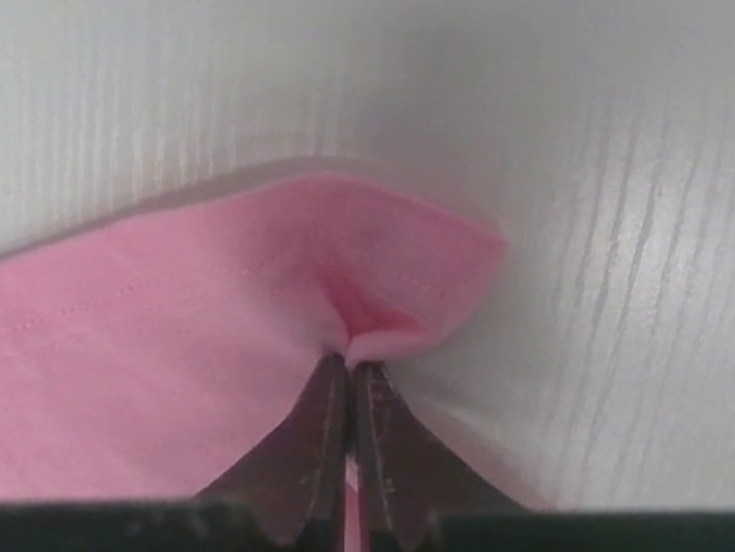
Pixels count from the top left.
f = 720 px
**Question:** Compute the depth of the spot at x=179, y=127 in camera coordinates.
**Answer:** The spot at x=179, y=127 sits about 5.7 inches away.

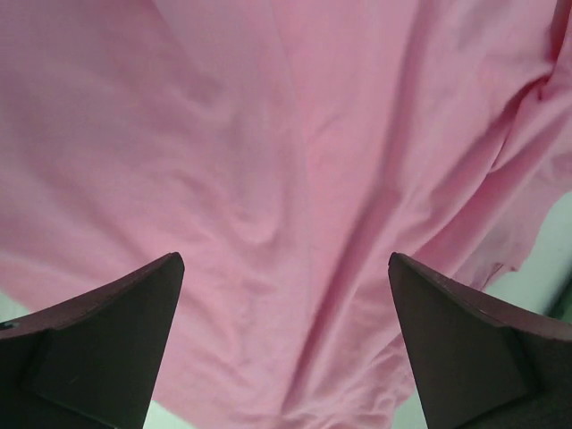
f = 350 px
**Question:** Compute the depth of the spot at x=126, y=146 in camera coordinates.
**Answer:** The spot at x=126, y=146 sits about 7.3 inches away.

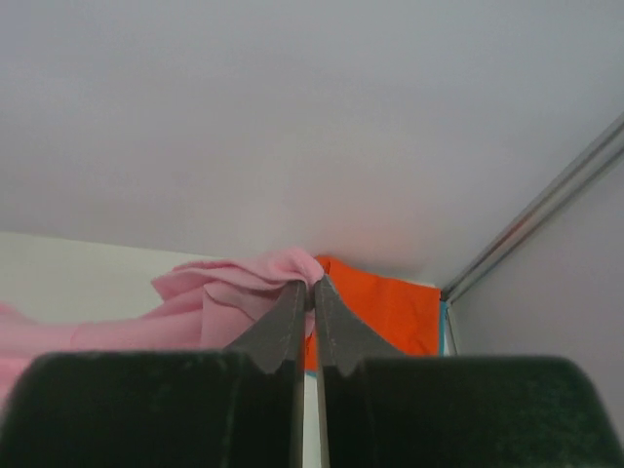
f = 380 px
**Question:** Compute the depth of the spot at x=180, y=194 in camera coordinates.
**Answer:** The spot at x=180, y=194 sits about 23.0 inches away.

